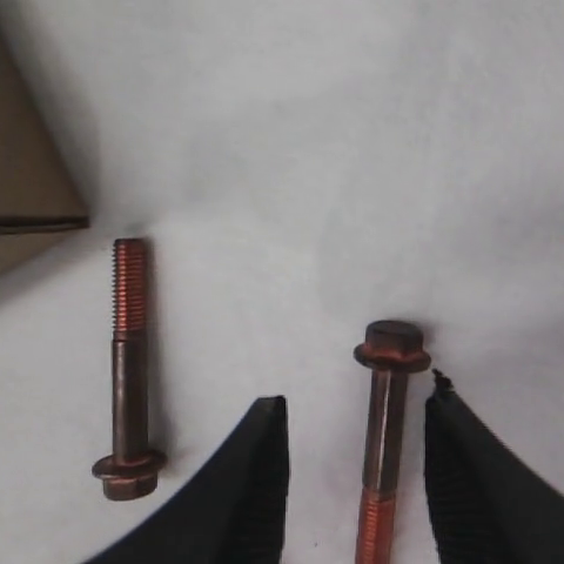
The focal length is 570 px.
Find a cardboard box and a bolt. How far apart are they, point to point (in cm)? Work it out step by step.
Cardboard box: pixel (26, 206), depth: about 14.8 cm
Bolt: pixel (127, 472), depth: about 16.2 cm
Offset in the image plane: about 7.6 cm
Depth offset = 16.2 - 14.8 = 1.4 cm
Total distance = sqrt(offset in the image plane^2 + depth offset^2) = sqrt(7.6^2 + 1.4^2) = 7.7 cm
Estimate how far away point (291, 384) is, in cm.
17.2
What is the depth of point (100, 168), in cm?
17.7
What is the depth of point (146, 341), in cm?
17.5
